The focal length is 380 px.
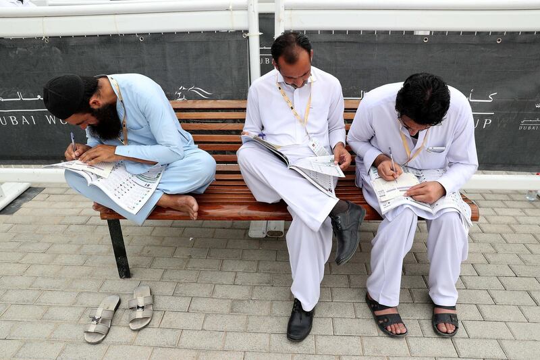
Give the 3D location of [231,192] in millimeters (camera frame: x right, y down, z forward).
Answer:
(-297, 98, 2916)

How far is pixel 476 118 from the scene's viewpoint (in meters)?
3.56

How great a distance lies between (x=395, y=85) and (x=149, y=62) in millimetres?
2254

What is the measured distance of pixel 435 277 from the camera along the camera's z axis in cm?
254

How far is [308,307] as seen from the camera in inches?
97.4

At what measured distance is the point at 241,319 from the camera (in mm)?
2588

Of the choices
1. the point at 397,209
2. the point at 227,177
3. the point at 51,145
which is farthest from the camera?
the point at 51,145

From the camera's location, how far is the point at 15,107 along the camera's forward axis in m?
3.81

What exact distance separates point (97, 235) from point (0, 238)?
2.95ft

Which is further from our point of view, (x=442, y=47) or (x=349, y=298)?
(x=442, y=47)

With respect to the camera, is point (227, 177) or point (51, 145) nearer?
point (227, 177)

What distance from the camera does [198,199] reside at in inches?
111

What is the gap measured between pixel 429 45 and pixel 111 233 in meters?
3.07

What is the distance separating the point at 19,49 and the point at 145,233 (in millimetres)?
2088

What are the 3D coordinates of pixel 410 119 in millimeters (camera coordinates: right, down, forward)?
(842, -363, 2283)

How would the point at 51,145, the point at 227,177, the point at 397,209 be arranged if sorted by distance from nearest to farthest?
the point at 397,209 < the point at 227,177 < the point at 51,145

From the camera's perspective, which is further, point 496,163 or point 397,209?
point 496,163

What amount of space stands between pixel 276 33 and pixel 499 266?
2.68 meters

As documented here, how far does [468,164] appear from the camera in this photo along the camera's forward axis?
101 inches

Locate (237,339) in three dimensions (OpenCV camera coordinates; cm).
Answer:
(-20, 101, 243)

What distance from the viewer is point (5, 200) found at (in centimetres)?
411

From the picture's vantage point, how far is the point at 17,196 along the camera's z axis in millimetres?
4309

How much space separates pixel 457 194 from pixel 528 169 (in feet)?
5.57
